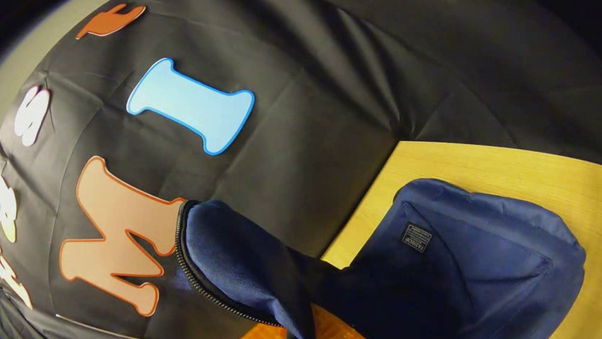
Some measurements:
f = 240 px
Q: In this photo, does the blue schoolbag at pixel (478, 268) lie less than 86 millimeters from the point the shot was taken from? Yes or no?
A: No
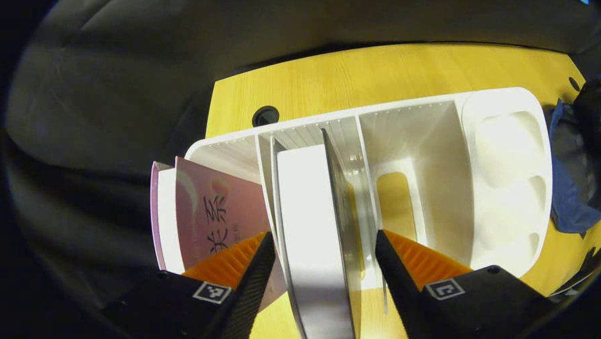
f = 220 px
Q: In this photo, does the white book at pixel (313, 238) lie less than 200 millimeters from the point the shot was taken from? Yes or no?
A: Yes
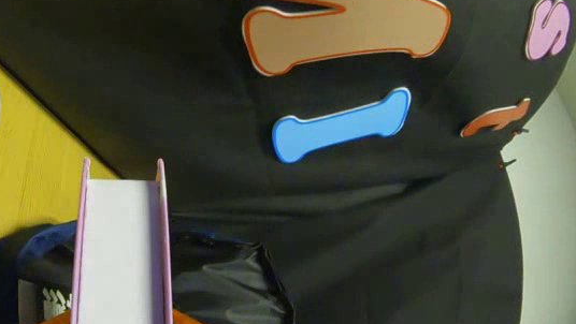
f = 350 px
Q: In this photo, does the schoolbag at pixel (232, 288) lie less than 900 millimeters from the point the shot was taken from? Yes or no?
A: Yes
